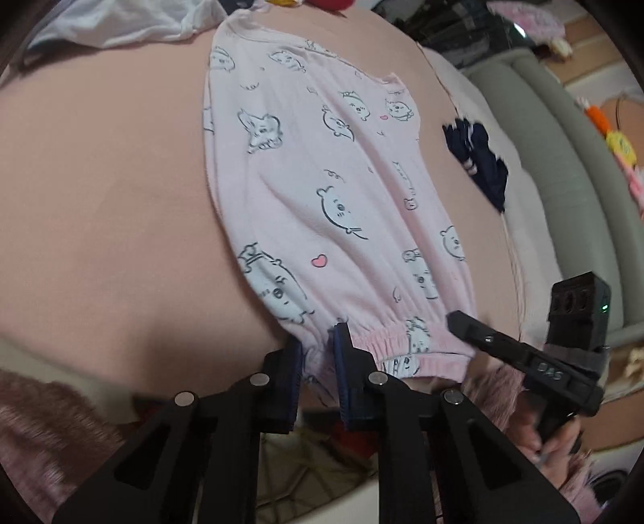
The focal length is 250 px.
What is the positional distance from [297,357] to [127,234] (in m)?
0.10

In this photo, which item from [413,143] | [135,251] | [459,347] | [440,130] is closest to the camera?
[135,251]

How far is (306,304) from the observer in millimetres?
122

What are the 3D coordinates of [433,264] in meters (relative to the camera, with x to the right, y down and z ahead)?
(0.098, -0.003, 0.195)

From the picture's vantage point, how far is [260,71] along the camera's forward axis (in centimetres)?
16.3

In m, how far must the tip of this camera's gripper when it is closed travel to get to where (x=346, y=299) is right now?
0.03

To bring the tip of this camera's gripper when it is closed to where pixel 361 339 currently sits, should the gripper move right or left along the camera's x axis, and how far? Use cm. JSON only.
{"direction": "right", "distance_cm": 2.6}

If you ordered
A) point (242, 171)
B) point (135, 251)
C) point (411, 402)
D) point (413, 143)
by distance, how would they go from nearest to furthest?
point (411, 402) → point (135, 251) → point (242, 171) → point (413, 143)

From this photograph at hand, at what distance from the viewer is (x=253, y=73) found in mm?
159

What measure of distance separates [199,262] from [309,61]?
249 millimetres

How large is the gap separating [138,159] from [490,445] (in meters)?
0.19

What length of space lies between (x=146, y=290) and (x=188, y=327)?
0.086 feet

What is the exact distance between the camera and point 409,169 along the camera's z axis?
0.734ft

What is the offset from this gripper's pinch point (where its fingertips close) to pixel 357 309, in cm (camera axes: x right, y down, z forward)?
(2.3, -1.0, 1.2)

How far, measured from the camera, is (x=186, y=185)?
0.12m

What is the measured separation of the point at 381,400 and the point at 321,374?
0.180 ft

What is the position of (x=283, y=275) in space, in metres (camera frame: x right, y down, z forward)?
(-0.017, 0.004, 0.121)

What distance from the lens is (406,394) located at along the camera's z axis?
65 millimetres

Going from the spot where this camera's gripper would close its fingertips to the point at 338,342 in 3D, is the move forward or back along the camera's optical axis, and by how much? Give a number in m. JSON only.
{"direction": "back", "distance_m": 0.028}

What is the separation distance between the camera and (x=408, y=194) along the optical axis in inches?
7.96

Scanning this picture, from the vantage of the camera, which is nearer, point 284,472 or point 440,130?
point 284,472

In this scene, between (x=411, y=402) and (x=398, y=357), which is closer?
(x=411, y=402)

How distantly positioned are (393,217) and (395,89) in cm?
24.3

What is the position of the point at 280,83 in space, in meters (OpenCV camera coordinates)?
(-0.033, -0.160, 0.171)

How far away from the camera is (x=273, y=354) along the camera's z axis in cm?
9.2

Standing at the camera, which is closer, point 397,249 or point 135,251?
point 135,251

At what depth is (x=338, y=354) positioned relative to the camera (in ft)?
0.31
